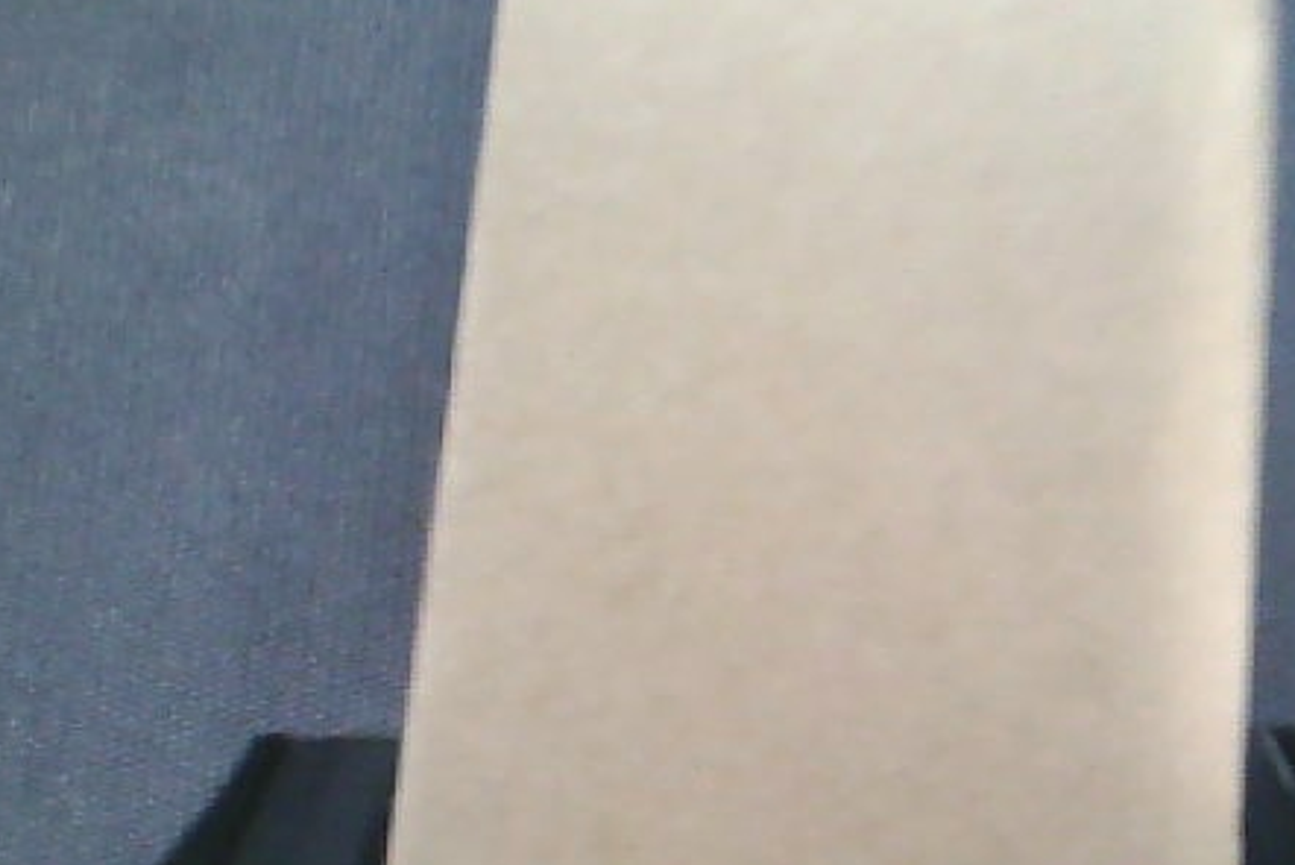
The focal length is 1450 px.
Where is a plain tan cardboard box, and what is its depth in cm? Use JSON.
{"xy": [815, 851], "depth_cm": 7.9}
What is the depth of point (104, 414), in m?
0.25
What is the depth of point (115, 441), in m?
0.25
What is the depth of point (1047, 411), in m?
0.08
